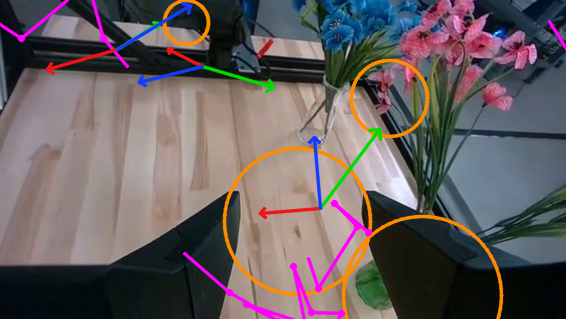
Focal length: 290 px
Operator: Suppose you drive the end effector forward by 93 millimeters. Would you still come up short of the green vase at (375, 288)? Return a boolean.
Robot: true
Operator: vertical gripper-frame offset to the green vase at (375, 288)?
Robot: 255 millimeters down
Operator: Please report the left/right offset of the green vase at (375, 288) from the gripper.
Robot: 120 millimeters right
